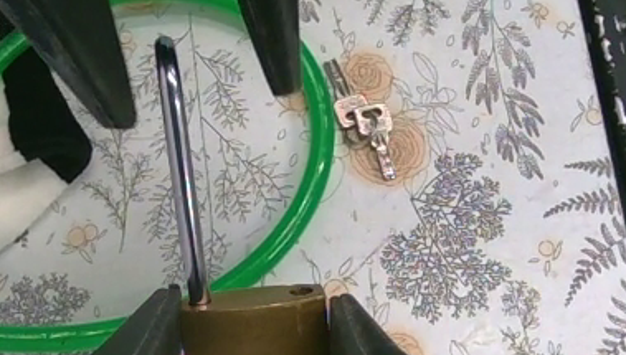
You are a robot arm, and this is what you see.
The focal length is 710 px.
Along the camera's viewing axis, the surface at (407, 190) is 35.7 cm out.
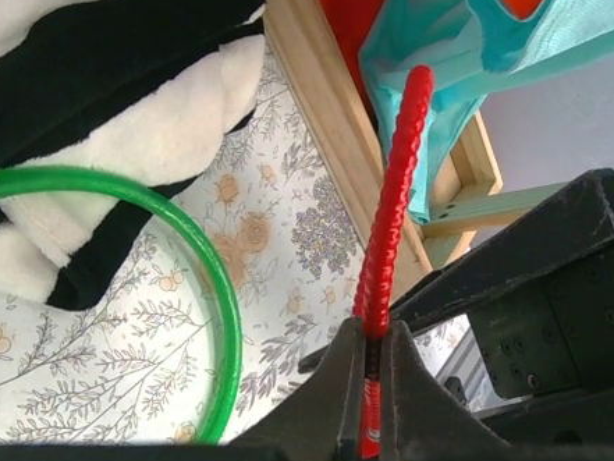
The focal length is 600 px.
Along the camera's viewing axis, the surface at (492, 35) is 28.5 cm out.
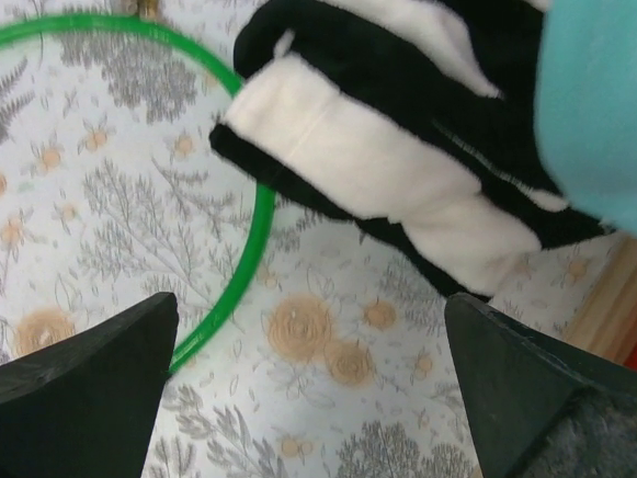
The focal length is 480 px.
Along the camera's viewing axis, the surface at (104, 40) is 34.6 cm out.
